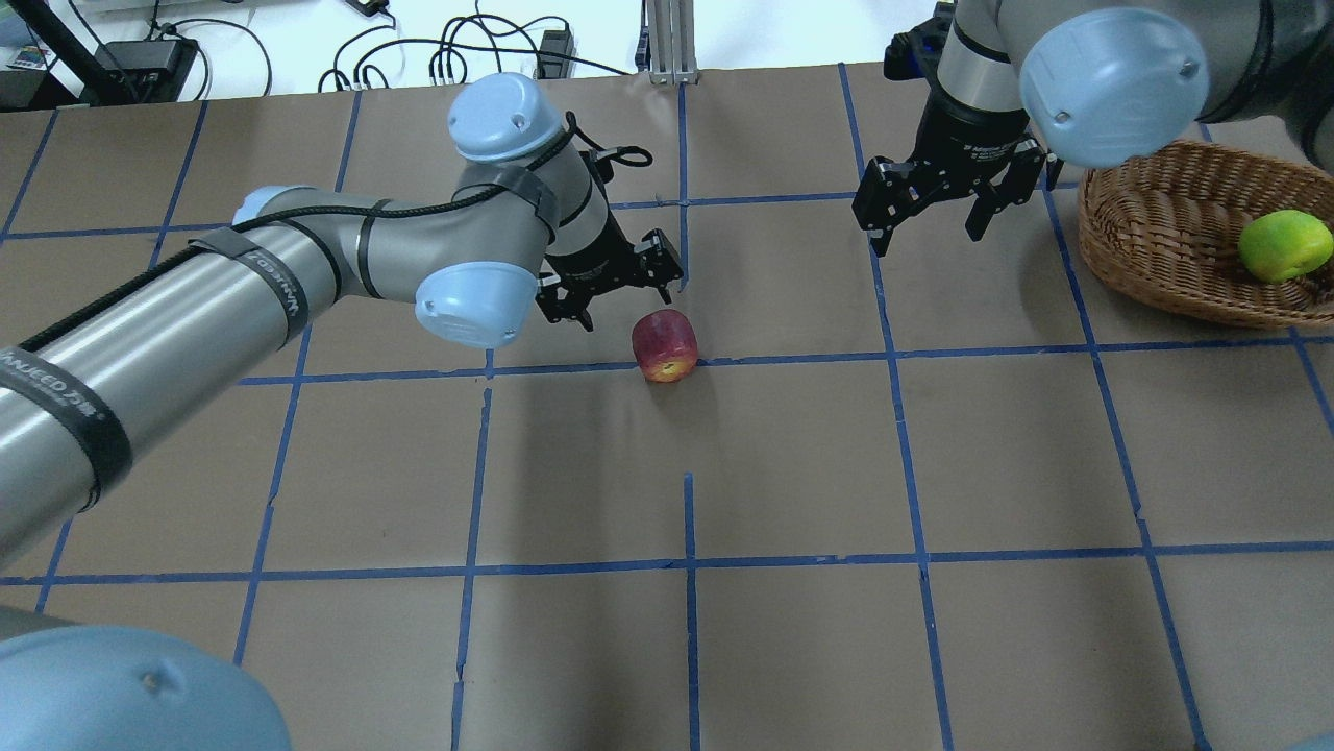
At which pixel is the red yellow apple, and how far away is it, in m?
(664, 341), 0.827 m
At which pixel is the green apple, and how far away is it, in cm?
(1278, 245), 81.8 cm
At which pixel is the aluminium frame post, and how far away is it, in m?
(671, 23), 0.973 m
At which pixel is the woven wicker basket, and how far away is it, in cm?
(1165, 225), 90.6 cm
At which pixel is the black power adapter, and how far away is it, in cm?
(129, 71), 123.0 cm
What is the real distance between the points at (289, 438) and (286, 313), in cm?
48.2
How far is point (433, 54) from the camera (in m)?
1.204
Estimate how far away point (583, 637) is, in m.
0.764
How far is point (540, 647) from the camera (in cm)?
75.8
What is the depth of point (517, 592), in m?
0.781
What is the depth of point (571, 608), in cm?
77.3
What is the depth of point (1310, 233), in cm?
80.2
